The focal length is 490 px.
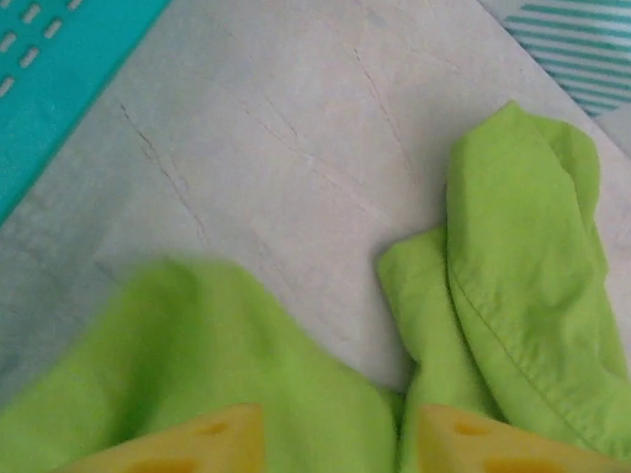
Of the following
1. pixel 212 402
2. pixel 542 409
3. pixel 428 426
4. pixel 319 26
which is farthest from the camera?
pixel 319 26

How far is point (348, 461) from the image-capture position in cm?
20.8

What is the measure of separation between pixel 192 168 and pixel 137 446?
158 millimetres

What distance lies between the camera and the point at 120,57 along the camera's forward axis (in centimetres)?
20.5

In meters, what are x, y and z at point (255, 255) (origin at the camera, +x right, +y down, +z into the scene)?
(-0.027, 0.009, 0.221)

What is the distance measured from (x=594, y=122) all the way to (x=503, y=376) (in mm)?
186

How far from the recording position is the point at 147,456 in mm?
71

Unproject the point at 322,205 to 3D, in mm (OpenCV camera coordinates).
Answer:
(3, -15, 234)

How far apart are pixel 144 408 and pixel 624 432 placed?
0.21 metres

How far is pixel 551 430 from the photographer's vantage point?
212 millimetres

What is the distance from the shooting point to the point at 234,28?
0.744 ft

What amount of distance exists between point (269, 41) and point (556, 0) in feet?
0.51

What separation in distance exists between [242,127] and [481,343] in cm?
15.0

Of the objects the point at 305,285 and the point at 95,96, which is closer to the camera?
the point at 95,96

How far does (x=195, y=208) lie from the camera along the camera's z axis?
21.4cm

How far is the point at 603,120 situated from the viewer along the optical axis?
298 mm

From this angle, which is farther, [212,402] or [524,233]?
[524,233]

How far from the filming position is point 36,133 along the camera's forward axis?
19.1cm

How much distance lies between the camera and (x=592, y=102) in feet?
0.96

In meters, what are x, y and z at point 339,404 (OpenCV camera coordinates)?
(0.011, 0.074, 0.211)

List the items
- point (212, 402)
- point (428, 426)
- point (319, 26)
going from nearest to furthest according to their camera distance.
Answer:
1. point (428, 426)
2. point (212, 402)
3. point (319, 26)

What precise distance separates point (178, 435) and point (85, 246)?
5.66 inches
